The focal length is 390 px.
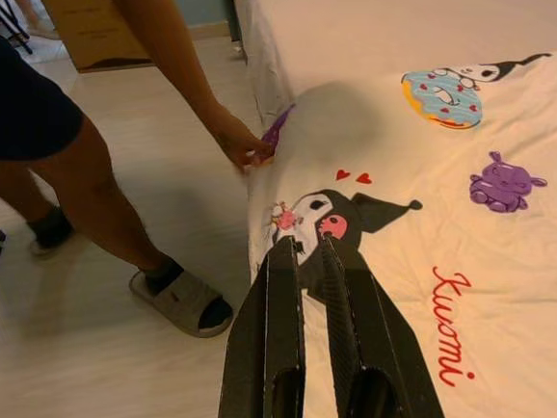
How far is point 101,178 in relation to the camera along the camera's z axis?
0.66 meters

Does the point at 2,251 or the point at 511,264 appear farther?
the point at 2,251

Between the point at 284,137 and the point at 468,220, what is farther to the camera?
the point at 284,137

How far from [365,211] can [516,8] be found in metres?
0.77

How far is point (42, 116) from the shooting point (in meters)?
0.54

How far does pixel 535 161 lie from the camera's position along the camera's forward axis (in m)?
0.58

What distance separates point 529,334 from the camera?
0.41 metres

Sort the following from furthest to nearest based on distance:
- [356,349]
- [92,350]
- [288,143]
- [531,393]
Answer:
[92,350], [288,143], [531,393], [356,349]

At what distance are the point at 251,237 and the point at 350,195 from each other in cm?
16.6

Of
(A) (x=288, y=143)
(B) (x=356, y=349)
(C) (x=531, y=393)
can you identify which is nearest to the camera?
(B) (x=356, y=349)

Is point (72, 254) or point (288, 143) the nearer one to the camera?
point (288, 143)

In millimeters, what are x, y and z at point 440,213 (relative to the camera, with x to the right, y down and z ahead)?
(216, 6, 522)

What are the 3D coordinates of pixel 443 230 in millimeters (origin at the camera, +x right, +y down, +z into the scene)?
(210, 27, 502)

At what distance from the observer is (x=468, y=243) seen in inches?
19.12

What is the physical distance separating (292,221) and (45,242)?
2.575 ft

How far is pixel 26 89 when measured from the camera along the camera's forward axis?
51.6 cm

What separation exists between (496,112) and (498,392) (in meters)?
0.45

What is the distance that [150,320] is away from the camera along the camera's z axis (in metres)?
0.90

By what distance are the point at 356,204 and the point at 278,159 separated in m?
0.17

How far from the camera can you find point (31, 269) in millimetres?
982

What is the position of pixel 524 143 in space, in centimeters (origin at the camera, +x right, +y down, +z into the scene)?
(38.3, -10.1, 60.6)

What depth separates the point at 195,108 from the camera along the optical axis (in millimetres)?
631

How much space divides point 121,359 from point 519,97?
0.93 metres
